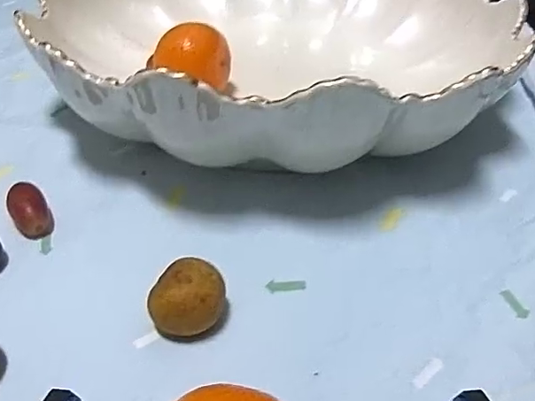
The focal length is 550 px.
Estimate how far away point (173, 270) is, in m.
0.18
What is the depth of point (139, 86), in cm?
18.8
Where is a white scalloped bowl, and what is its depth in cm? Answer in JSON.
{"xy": [358, 55], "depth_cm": 34.4}
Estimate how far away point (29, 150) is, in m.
0.27
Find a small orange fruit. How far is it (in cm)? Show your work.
Position in the image: (196, 50)
Opposite edges: (159, 39), (231, 63)
Apparent span = sqrt((231 - 159)^2 + (63 - 39)^2) = 76 px
Real span ≈ 4.0 cm
Distance = focal length * real span / apparent span = 550 * 4.0 / 76 = 28.9 cm
